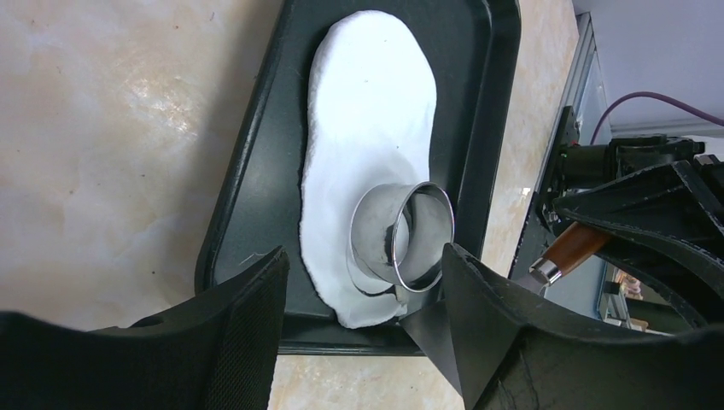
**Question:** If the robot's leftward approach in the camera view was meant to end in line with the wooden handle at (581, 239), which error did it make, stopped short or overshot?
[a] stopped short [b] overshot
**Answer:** b

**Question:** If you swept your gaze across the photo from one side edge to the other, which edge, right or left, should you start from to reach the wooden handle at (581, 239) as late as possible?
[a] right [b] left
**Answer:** b

